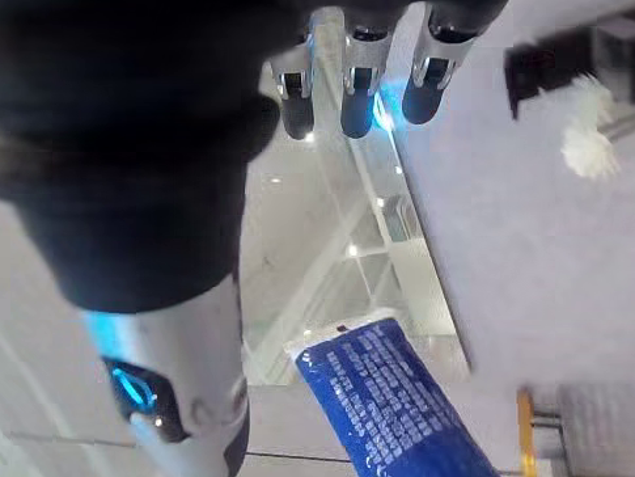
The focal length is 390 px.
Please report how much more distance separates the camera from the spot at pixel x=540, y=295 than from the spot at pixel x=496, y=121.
about 85 mm
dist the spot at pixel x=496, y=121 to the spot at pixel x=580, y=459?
about 539 mm
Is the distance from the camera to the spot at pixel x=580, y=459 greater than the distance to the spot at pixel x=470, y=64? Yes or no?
yes
